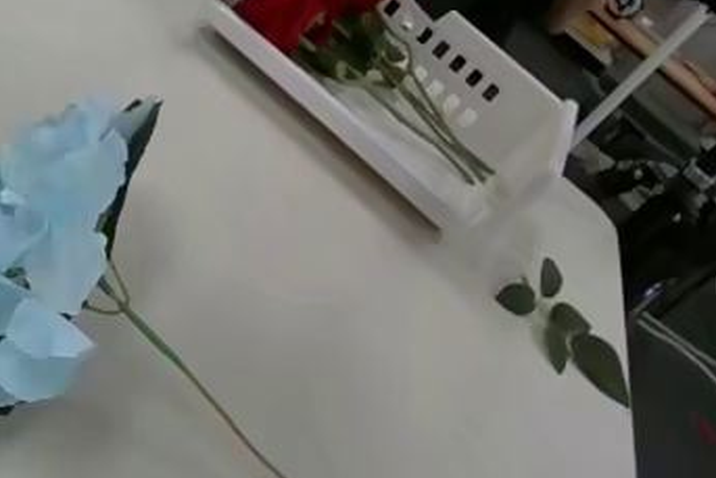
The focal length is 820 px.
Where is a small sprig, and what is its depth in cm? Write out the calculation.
Pixel: (562, 332)
Endpoints: (523, 278), (601, 392)
Size in pixels = sqrt((601 - 523)^2 + (392 - 278)^2) = 138 px
Physical size: about 12.2 cm
Distance = focal length * physical size / size in pixels = 820 * 12.2 / 138 = 72.5 cm
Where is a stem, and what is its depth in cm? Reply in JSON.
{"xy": [151, 337], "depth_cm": 45.3}
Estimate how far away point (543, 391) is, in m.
0.657
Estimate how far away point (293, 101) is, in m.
0.784
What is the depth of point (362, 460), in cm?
48.2
